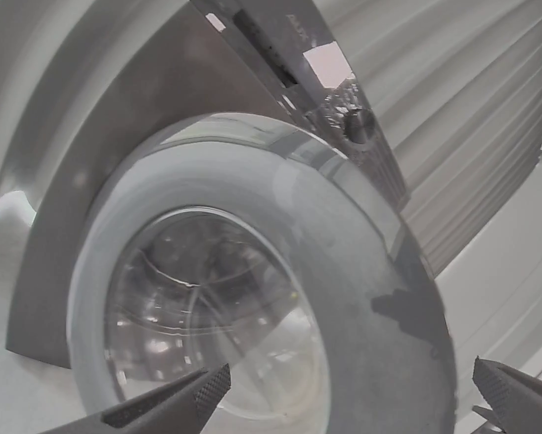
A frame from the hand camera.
Between the spot at pixel 290,85 and the spot at pixel 525,289, the more distant from the lens is the spot at pixel 525,289.
Looking through the camera, the spot at pixel 495,182 is about 1579 millimeters away.
The range from the camera to the spot at pixel 421,16 is 693 millimeters.
From the viewpoint of this photo, the spot at pixel 193,33 is 268 millimeters away.
